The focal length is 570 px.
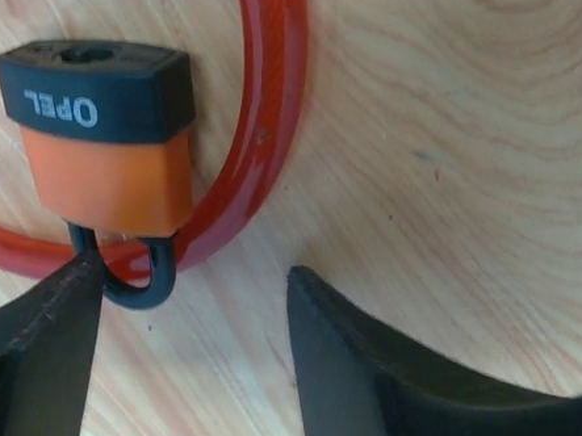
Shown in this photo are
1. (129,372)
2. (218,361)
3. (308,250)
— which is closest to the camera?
(308,250)

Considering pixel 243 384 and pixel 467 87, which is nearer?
pixel 467 87

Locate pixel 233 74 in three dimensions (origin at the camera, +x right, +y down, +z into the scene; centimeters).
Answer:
(-1.3, -3.2, 12.6)

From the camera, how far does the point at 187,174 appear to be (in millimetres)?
130

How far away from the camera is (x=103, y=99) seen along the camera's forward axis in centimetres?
11.2

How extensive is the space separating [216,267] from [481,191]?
0.241 feet

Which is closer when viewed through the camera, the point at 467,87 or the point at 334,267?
the point at 467,87

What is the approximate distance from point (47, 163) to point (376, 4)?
0.081 m

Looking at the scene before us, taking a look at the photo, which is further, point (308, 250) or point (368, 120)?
point (308, 250)

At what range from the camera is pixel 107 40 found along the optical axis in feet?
0.429

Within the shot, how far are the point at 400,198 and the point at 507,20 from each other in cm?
4.3

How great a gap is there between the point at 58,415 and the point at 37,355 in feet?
0.069

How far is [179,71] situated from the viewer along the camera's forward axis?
11.8 centimetres

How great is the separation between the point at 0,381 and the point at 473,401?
58 mm

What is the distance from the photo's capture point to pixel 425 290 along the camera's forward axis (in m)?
0.144

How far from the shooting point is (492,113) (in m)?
0.115

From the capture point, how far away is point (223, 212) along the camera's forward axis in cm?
13.9

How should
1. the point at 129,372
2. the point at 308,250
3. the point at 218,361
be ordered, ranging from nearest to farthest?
the point at 308,250 → the point at 218,361 → the point at 129,372

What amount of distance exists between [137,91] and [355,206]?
57 mm

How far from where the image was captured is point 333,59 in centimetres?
11.8

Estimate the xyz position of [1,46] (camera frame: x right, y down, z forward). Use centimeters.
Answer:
(-7.8, -4.6, 14.1)

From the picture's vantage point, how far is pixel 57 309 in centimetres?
9.8

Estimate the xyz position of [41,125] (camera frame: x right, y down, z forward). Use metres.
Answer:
(-0.056, -0.021, 0.120)
